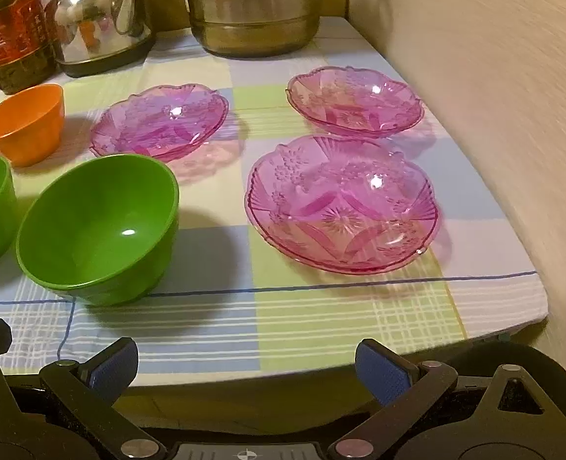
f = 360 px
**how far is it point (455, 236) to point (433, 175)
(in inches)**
I'd say 3.6 in.

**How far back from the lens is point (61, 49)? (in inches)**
Maybe 23.5 in.

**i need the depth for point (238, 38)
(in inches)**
Somewhere near 23.0 in.

